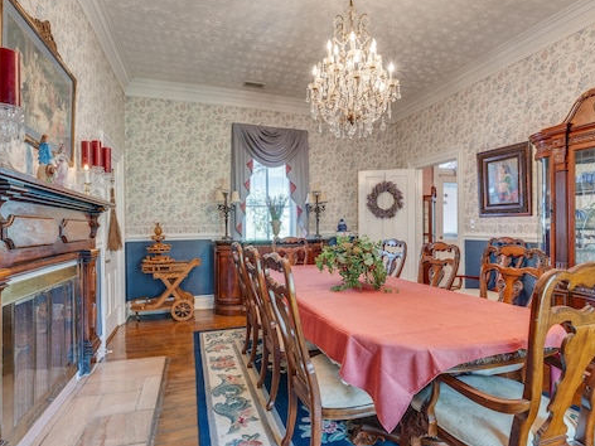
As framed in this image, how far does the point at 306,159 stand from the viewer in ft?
17.6

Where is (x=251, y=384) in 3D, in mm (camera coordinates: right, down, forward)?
(-331, 1178, 2568)

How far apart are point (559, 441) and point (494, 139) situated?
3485mm

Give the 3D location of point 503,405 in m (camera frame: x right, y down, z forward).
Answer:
(0.62, 0.55, 1.05)

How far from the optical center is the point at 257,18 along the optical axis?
3.31 m

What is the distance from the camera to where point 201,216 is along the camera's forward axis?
16.3 ft

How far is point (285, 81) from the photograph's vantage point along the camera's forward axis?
15.4 ft

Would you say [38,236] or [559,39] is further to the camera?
[559,39]

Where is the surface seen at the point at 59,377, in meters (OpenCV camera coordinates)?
(-1.52, 0.99, 2.30)

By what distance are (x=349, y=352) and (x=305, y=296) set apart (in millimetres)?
733

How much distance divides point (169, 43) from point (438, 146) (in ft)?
11.6

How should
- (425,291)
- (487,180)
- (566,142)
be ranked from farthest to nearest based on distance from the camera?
(487,180) > (566,142) > (425,291)

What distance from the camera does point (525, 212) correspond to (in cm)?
356

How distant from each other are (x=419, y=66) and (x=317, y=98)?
6.54 feet

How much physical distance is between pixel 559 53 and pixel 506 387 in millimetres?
3281

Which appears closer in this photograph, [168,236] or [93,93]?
[93,93]

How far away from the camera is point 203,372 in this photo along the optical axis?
2.80m

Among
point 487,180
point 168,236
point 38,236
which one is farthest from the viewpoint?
point 168,236

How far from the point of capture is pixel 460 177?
4.41 metres

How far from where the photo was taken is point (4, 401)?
158 cm

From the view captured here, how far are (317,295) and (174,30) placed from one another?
2998 millimetres

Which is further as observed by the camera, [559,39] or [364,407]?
[559,39]

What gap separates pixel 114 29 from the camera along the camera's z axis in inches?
137
